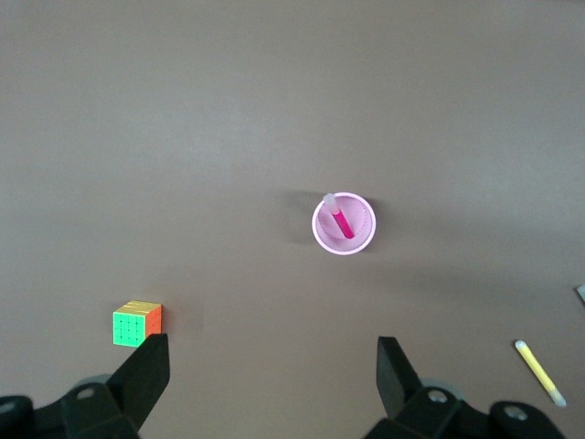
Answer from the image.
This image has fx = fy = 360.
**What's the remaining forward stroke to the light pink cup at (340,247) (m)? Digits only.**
0.381

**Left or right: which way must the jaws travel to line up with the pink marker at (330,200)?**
right

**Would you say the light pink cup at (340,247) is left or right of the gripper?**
right

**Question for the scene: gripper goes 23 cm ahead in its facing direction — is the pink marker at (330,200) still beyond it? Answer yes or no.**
Yes.

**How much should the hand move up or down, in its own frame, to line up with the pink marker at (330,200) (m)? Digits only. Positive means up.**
0.065

